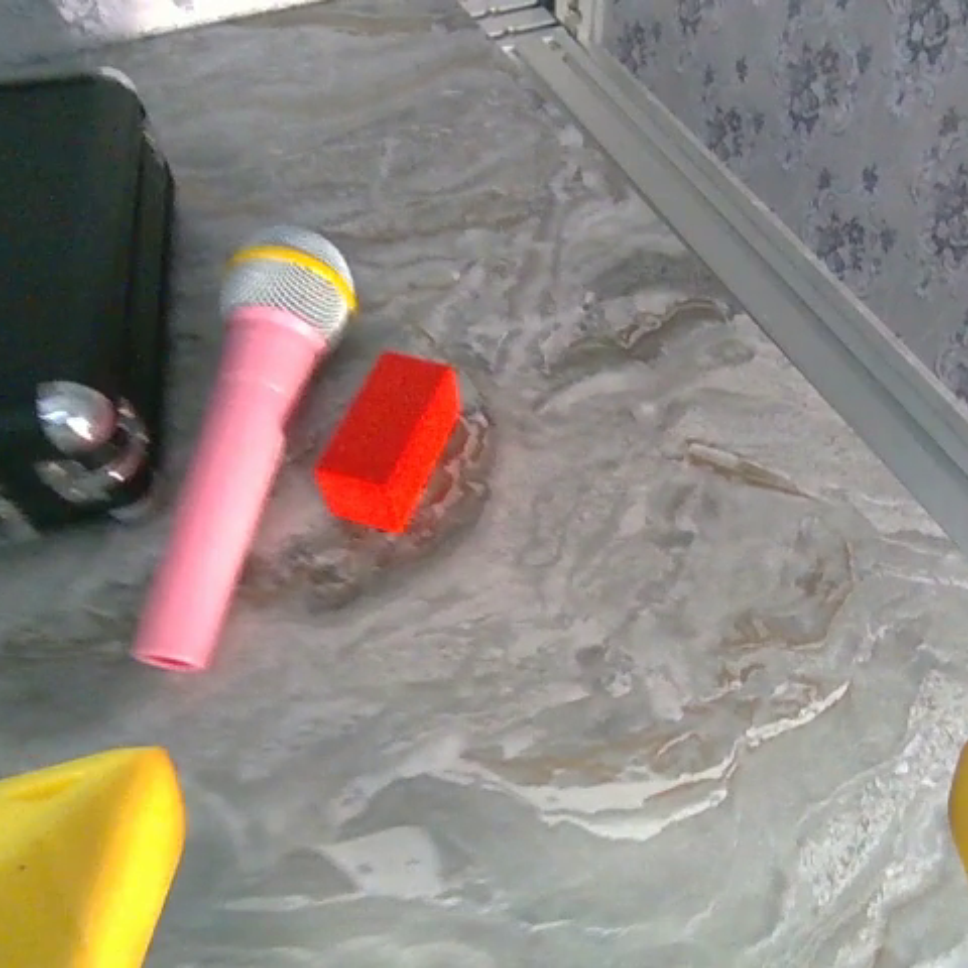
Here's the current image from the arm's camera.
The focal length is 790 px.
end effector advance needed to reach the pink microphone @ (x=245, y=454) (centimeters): 18.3
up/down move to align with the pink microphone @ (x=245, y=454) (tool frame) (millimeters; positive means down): 35
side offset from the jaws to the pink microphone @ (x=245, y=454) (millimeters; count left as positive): 110
